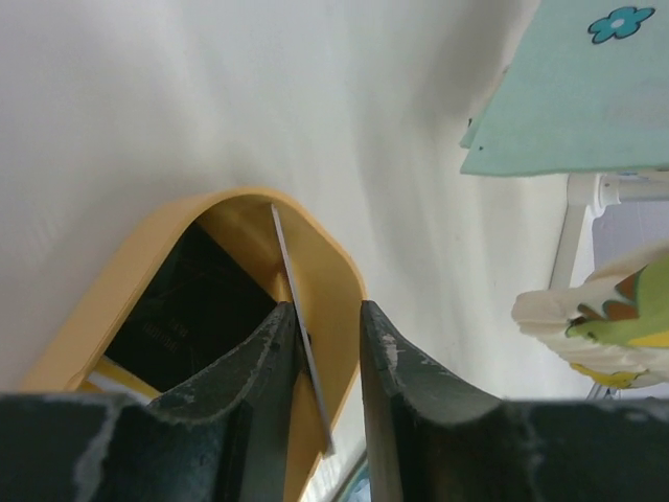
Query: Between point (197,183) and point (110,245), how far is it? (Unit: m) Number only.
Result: 0.042
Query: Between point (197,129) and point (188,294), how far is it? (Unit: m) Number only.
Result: 0.069
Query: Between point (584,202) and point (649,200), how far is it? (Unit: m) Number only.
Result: 0.061
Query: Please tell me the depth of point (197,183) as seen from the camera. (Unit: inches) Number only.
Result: 7.2
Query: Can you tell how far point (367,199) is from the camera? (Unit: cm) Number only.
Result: 25.9
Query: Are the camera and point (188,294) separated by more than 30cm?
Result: No.
